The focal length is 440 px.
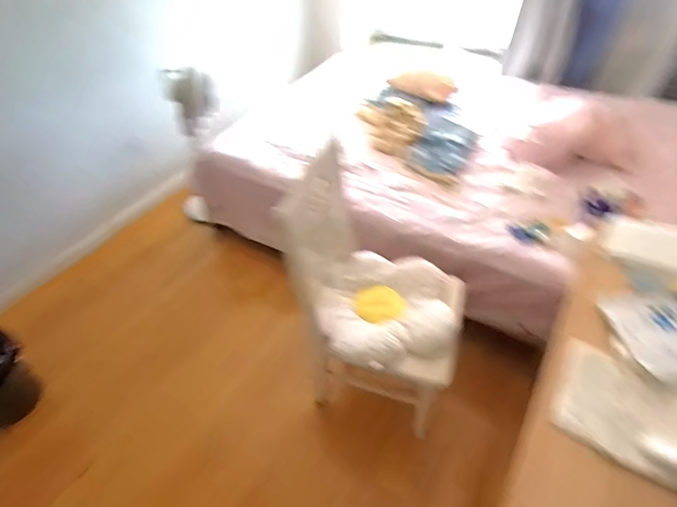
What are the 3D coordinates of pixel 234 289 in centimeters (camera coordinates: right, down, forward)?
(-47.8, 16.7, 200.3)

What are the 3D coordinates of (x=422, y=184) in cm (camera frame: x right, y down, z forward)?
(32.6, -27.0, 173.3)

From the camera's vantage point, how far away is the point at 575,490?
0.693 m

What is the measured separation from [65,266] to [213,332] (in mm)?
892

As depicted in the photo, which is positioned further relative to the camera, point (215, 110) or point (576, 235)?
point (215, 110)

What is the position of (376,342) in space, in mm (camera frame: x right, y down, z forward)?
(110, 260, 1291)

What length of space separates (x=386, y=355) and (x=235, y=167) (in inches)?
43.58

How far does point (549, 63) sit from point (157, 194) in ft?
7.268

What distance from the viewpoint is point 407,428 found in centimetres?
145.4

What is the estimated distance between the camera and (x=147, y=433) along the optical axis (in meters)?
1.552

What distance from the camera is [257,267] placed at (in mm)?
2094

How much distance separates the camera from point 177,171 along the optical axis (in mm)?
2234

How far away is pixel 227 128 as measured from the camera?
2154 millimetres

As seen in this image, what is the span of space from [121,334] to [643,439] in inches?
69.52

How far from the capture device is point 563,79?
7.999 feet

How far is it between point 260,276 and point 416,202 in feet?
2.721

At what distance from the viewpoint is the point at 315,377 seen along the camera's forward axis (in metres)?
1.600

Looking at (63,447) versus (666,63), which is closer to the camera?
(63,447)

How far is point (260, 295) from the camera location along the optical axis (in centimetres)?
197.2

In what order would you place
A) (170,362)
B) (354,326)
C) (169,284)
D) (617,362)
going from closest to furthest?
1. (617,362)
2. (354,326)
3. (170,362)
4. (169,284)

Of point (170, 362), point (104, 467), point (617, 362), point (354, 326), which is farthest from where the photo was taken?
point (170, 362)

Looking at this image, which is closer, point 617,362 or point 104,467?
point 617,362

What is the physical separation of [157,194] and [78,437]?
1.190 metres
